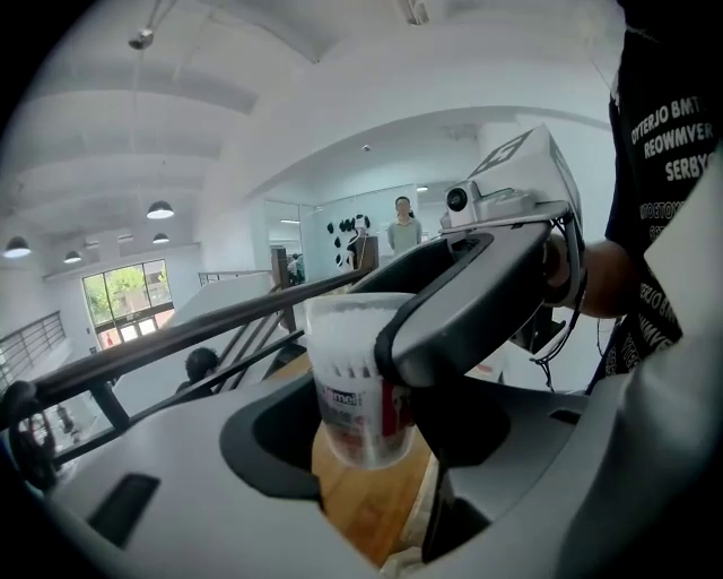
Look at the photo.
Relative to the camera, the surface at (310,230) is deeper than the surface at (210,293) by 8.1 feet.
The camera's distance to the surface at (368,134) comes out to 3.7 feet.
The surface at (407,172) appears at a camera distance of 9.1 feet.
